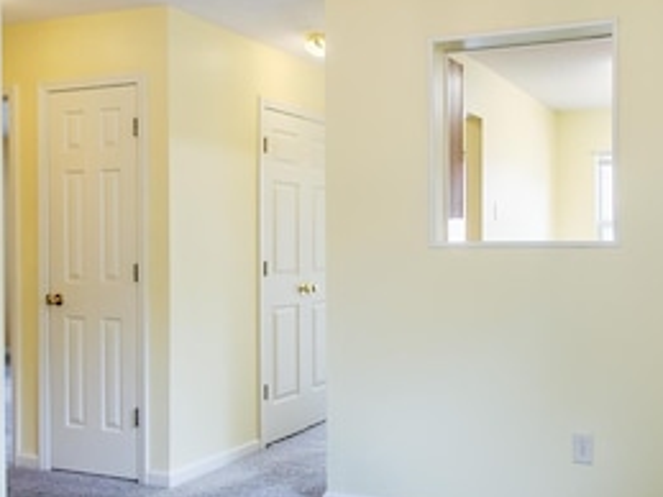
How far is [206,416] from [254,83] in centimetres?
192

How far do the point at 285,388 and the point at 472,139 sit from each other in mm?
1936

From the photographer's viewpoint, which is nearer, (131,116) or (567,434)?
(567,434)

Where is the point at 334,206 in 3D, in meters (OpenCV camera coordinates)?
(0.03, -0.19, 3.58)

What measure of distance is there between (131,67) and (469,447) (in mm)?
2549

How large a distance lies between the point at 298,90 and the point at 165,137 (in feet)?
4.06

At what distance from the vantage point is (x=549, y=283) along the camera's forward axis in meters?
3.07

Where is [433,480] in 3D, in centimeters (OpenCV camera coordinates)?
(46, 101, 333)

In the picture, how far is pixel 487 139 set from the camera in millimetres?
4243

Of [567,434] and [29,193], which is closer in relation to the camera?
[567,434]

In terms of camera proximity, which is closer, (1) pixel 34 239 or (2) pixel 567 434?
(2) pixel 567 434

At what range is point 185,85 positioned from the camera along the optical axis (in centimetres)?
418

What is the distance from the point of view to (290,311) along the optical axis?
490 centimetres

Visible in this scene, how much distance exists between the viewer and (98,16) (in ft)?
14.0

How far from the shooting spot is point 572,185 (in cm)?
470

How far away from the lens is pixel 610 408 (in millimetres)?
2935

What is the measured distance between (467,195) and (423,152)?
46 cm

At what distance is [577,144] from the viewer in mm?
4710

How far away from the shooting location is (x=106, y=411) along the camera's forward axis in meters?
4.25

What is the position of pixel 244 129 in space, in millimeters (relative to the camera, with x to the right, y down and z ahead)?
(-467, -678, 4594)

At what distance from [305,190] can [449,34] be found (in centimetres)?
197
